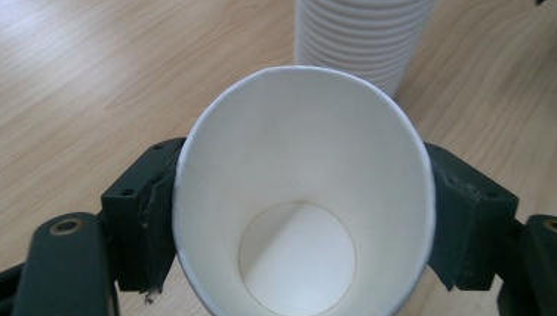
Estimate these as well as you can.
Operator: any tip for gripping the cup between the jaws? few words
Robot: Squeeze gently, it could crush
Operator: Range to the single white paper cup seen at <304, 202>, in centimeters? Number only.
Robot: 15.2
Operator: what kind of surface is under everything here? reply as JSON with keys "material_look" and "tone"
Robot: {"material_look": "wood grain", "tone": "light brown"}
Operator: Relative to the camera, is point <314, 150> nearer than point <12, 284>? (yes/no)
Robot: No.
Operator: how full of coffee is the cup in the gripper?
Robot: There's no coffee in it, the cup is empty.
